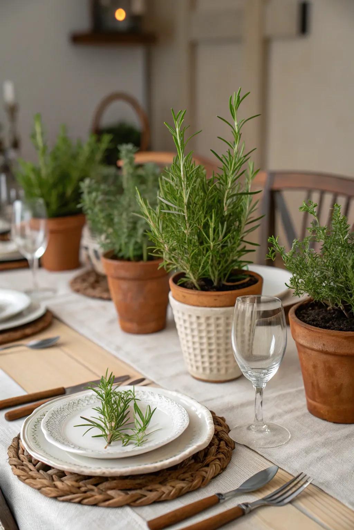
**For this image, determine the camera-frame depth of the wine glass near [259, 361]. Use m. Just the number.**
1.31

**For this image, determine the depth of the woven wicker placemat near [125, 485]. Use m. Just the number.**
1.19

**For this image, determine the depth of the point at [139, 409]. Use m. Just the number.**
1.32

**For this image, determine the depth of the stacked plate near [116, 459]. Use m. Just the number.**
1.23

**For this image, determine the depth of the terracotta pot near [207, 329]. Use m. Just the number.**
1.51

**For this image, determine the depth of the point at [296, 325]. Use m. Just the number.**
1.37

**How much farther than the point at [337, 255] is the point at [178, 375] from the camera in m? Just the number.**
0.24

